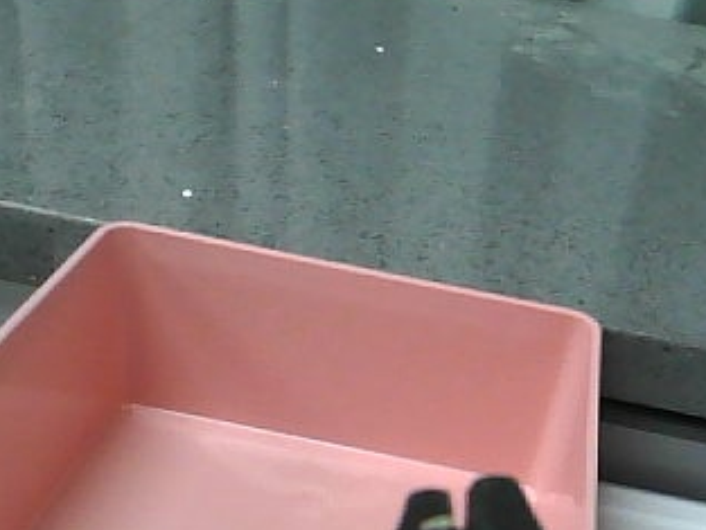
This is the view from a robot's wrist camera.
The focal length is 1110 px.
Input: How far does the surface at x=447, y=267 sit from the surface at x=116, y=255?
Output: About 0.162 m.
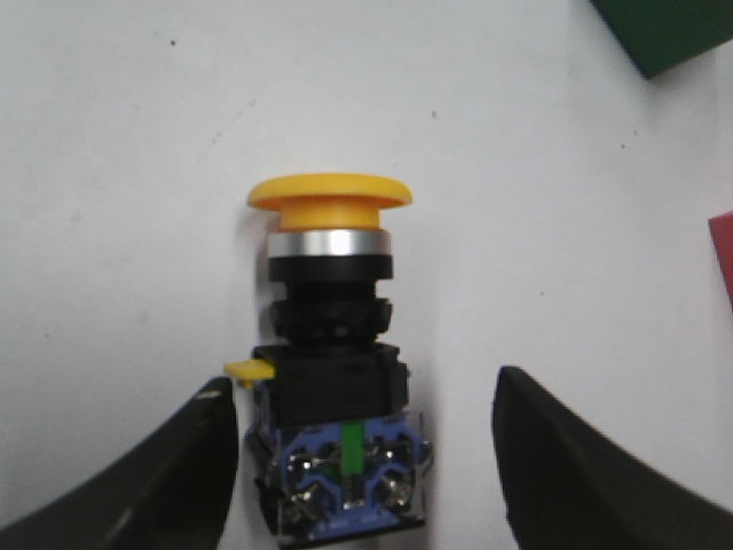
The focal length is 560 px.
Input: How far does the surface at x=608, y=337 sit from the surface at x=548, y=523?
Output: About 0.116 m.
